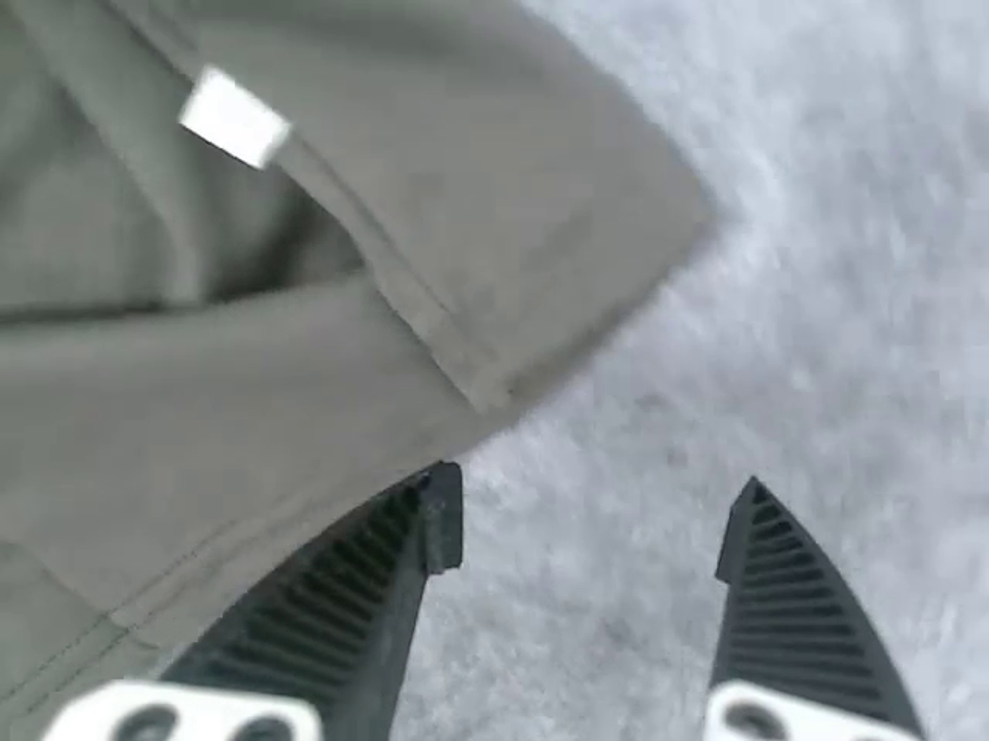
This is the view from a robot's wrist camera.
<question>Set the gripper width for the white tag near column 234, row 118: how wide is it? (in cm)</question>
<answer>Something like 1.4 cm.</answer>
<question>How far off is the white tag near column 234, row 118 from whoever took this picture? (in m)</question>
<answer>The depth is 0.143 m.</answer>
